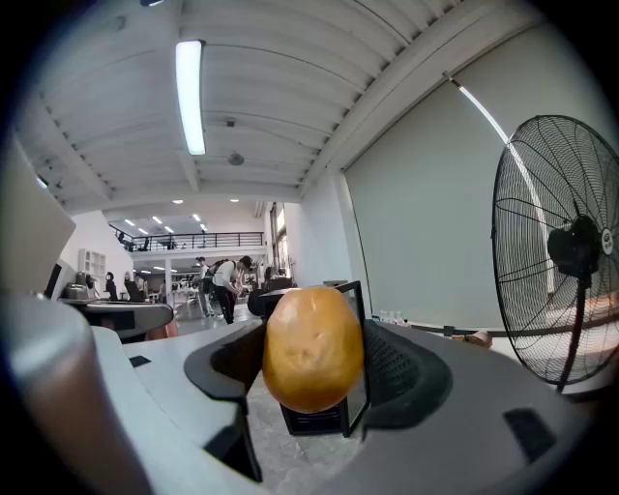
Is point <296, 264> out past 2 metres from the camera? (Y/N)
Answer:
Y
Taking point <383, 215> as the closer one, how much farther is point <308, 147>?
Answer:
Approximately 0.45 metres
What's the depth to point <350, 203>?
Answer:
Approximately 2.09 metres
Camera-to-point <198, 182> range?
Answer:
Approximately 2.10 metres
Point <272, 161> — depth?
Answer:
Approximately 2.26 metres
